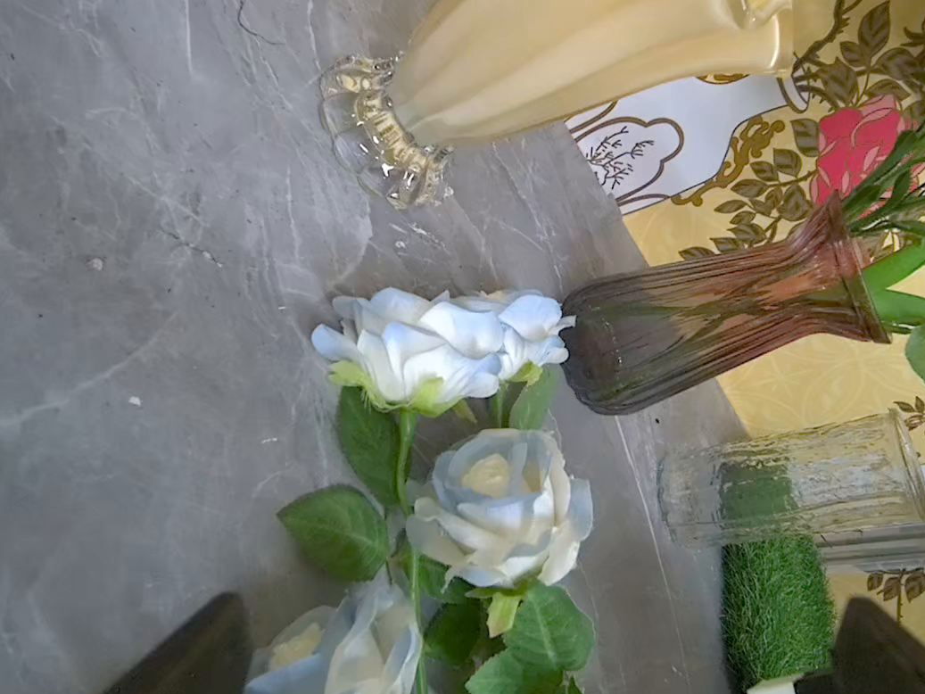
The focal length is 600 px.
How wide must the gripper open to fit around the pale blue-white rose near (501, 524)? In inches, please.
2.8 inches
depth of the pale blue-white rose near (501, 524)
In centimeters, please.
24.8 centimeters
